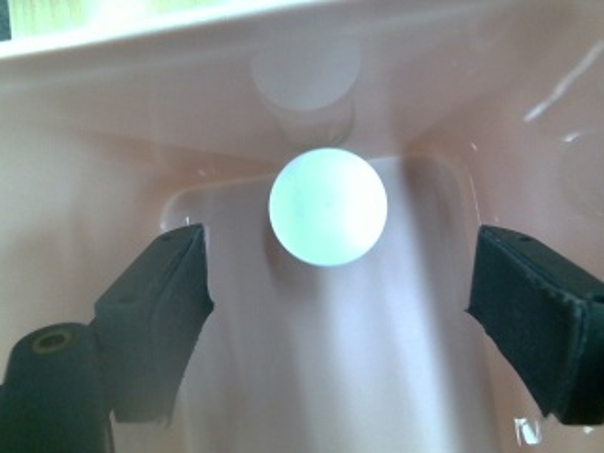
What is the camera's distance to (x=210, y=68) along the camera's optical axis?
9.2 centimetres

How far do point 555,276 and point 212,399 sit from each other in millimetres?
167

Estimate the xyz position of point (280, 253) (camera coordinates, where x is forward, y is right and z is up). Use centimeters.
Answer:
(19.5, -1.0, -1.3)

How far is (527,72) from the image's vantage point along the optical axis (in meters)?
0.109

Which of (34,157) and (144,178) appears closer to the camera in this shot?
(34,157)

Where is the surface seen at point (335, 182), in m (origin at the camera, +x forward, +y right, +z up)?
(0.137, 0.011, 0.015)

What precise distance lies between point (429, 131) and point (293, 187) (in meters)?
0.063

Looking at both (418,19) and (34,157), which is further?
(34,157)

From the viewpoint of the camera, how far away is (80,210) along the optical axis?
135 millimetres

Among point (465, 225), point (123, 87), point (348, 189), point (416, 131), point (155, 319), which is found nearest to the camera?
point (155, 319)

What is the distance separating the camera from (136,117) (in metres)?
0.112

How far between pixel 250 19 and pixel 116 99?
0.143ft

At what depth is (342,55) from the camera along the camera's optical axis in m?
0.094

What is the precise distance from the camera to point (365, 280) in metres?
0.191

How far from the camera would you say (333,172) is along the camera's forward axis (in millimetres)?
138

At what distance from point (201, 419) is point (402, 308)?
11.0 centimetres

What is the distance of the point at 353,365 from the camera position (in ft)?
0.620
